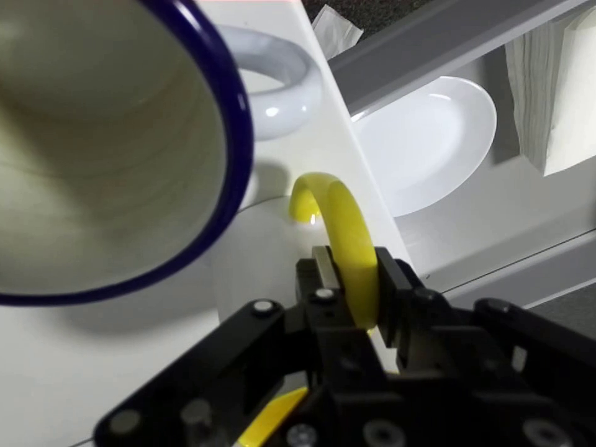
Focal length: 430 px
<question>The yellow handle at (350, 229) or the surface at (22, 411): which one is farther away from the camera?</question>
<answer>surface at (22, 411)</answer>
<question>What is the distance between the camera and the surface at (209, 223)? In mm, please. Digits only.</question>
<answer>104</answer>
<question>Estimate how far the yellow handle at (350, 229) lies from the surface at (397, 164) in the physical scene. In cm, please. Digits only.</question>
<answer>36.5</answer>
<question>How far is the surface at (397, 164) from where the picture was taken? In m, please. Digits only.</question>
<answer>0.500</answer>
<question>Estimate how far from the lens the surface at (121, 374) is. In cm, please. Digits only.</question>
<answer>31.2</answer>
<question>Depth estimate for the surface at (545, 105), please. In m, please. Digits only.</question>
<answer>0.438</answer>
